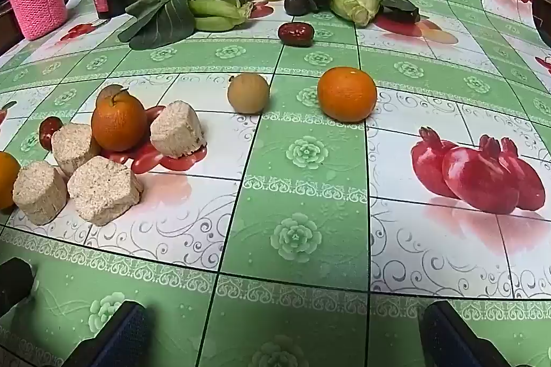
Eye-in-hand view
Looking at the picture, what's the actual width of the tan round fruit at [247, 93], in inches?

0.9 inches

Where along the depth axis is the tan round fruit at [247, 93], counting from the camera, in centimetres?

16.4 centimetres

